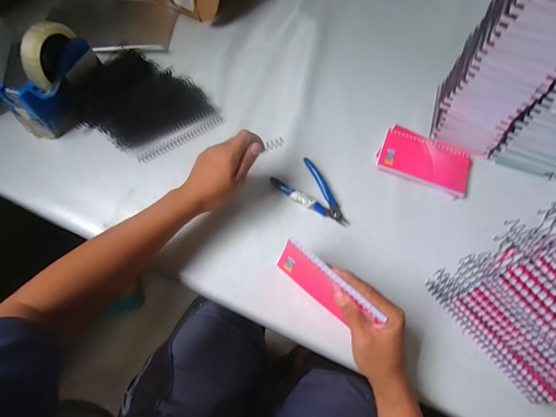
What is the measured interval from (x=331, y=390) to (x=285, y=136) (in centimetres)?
40.4

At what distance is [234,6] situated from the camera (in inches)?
24.86

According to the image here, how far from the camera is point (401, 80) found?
1.921 feet

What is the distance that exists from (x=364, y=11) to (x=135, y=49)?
0.484 meters

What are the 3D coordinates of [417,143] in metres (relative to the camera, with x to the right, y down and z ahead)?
(0.221, -0.104, 0.519)

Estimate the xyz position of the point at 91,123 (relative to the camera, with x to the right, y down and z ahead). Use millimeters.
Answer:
(-307, -140, 498)

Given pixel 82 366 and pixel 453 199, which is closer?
pixel 453 199

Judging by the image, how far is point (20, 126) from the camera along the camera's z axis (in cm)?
48.8

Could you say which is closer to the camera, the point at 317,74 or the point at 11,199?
the point at 11,199

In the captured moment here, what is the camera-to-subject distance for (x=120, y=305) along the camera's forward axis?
1.101 metres

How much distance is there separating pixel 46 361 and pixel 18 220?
88.7 cm

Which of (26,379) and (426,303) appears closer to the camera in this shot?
(26,379)

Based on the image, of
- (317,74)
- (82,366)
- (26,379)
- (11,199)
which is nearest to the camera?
(26,379)

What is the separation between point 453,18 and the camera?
0.670 meters

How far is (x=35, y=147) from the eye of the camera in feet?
1.589

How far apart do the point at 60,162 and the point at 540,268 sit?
62.2 centimetres

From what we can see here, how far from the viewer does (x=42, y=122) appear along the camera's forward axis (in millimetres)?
467

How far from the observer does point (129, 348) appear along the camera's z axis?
113.6 cm

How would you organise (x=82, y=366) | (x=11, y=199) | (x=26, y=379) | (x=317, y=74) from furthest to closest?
(x=82, y=366)
(x=317, y=74)
(x=11, y=199)
(x=26, y=379)

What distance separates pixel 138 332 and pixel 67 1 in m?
1.043

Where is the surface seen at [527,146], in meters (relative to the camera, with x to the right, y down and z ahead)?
(0.365, -0.092, 0.486)

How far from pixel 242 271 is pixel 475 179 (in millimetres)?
383

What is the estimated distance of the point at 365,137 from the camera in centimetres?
54.0
